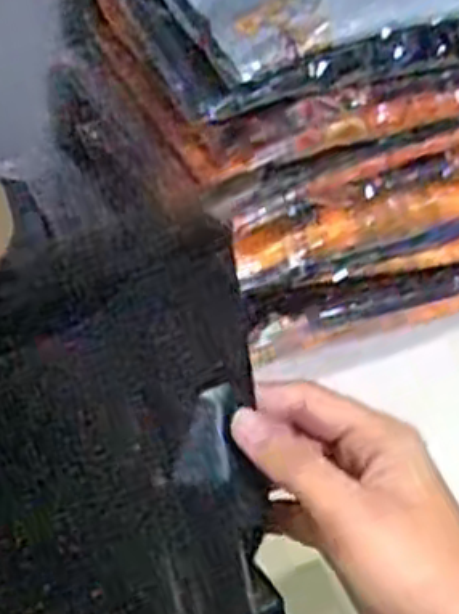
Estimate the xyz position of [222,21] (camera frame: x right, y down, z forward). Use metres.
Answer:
(-0.004, -0.138, 0.545)

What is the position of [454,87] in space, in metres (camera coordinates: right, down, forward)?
(0.122, -0.116, 0.591)

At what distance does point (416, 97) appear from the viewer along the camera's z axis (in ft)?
1.916

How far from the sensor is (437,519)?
1.343ft

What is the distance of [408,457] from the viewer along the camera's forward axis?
1.407 feet

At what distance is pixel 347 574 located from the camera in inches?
15.54

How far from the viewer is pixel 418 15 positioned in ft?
1.778

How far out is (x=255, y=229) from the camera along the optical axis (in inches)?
23.04

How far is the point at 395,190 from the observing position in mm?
621

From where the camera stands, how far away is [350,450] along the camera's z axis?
43.5cm

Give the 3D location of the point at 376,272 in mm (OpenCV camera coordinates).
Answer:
(89, -20, 644)

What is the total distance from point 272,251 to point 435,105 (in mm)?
118

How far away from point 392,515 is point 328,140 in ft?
0.787

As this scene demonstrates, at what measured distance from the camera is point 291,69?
1.744 ft
